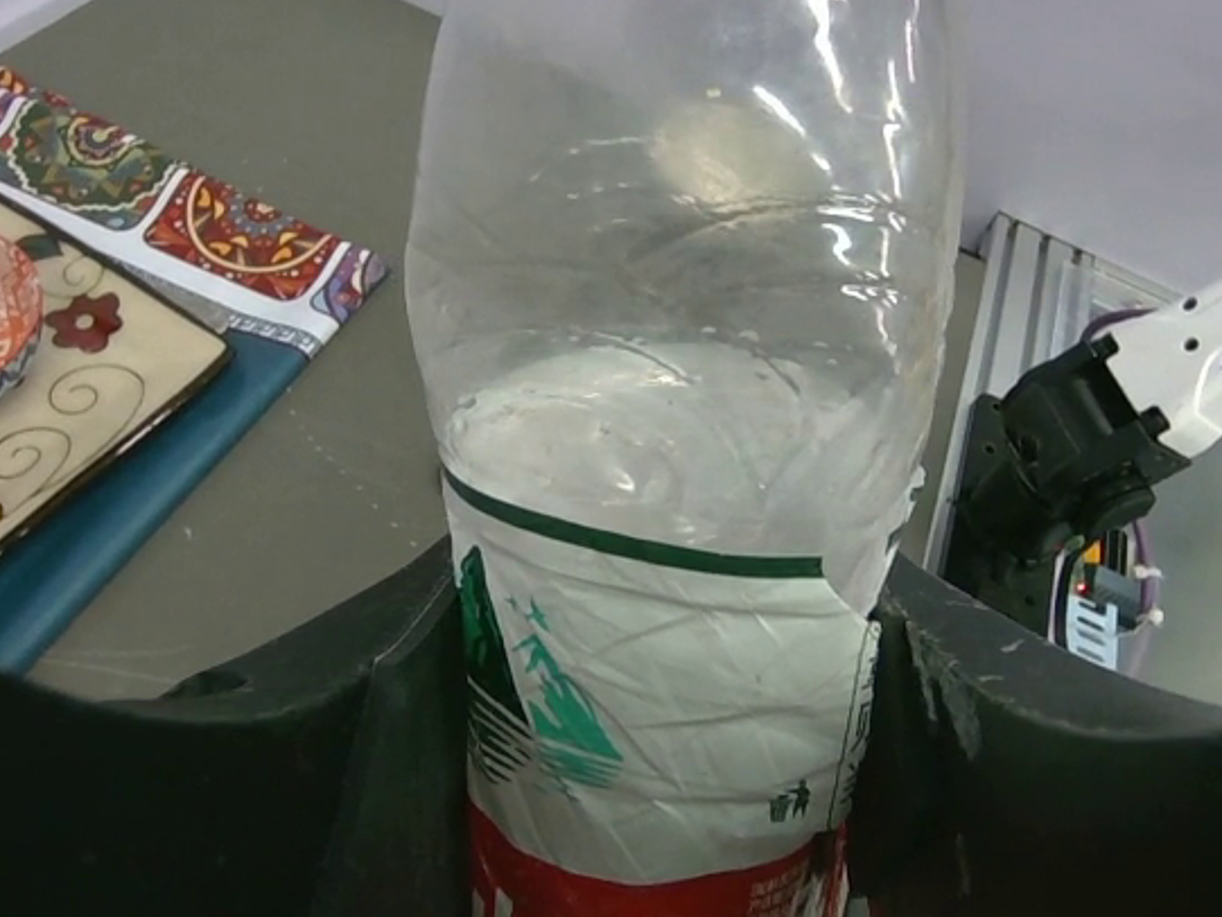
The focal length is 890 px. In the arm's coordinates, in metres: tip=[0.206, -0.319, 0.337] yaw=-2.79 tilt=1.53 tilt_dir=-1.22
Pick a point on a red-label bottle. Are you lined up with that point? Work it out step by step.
Red-label bottle: at (671, 428)
Where the gripper would land if lowered vertically: (665, 519)
Gap right in the picture ~ -0.014 m
Gap up in the picture ~ -0.031 m (measured parallel to the ground, though from here the point appears above the landing spot)
Picture right, in the arm's axes = (cos(yaw), sin(yaw)) = (cos(-2.79), sin(-2.79)) = (-0.939, -0.344)
Picture up, in the arm's axes = (-sin(yaw), cos(yaw)) = (0.344, -0.939)
Move = gap right * picture right + gap up * picture up = -0.014 * (-0.939, -0.344) + (-0.031) * (0.344, -0.939) = (0.002, 0.034) m
New position = tip + move = (0.206, -0.319) + (0.002, 0.034) = (0.208, -0.285) m
Distance to move = sqrt(0.002**2 + 0.034**2) = 0.034 m
Lined up (within 0.02 m)? 0.034 >= 0.02, so no
